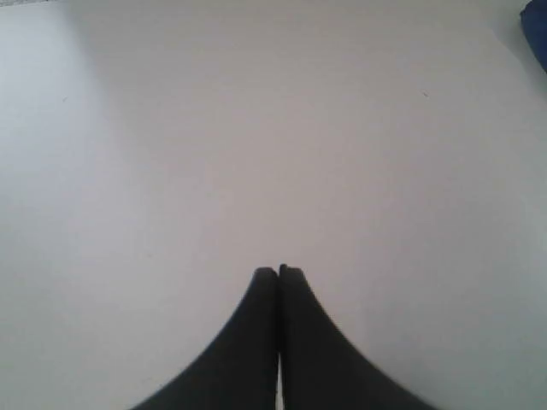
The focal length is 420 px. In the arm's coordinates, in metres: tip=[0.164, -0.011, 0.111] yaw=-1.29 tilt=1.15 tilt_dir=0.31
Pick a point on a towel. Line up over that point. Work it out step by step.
Towel: pixel (538, 31)
Spot straight below the gripper: below the picture
Gap right in the picture ≈ 0.256 m
Gap up in the picture ≈ 0.345 m
Picture right, in the arm's axes = (cos(yaw), sin(yaw)) = (cos(-1.29), sin(-1.29)) = (0.277, -0.961)
Picture up, in the arm's axes = (-sin(yaw), cos(yaw)) = (0.961, 0.277)
Move = gap right * picture right + gap up * picture up = 0.256 * (0.277, -0.961) + 0.345 * (0.961, 0.277) = (0.402, -0.150) m
Target = tip + move = (0.164, -0.011) + (0.402, -0.150) = (0.566, -0.161) m
Distance to move = sqrt(0.402^2 + (-0.150)^2) = 0.429 m
Already lined up (within 0.02 m)? 0.429 >= 0.02, so no
